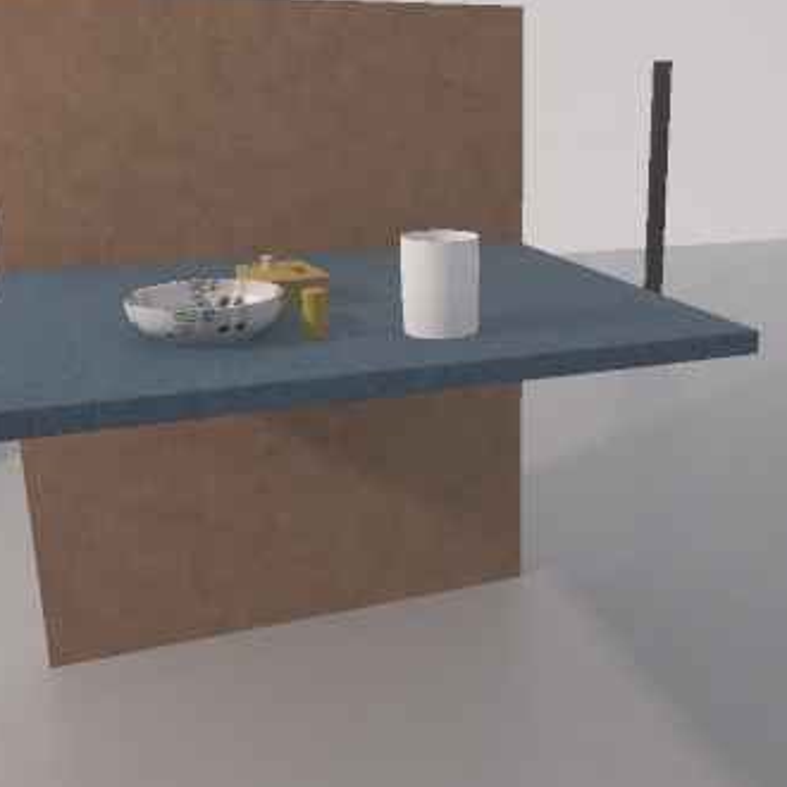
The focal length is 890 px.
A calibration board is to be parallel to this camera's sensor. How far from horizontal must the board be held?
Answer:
roughly 72 deg
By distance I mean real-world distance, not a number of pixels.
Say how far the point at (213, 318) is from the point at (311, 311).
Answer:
roughly 11 centimetres
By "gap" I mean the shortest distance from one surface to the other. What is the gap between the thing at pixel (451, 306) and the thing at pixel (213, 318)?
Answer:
roughly 14 centimetres
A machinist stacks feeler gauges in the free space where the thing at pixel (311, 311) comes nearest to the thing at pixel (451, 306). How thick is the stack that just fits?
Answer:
roughly 9 centimetres
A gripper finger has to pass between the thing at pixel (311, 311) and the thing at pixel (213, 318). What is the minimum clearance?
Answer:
roughly 3 centimetres
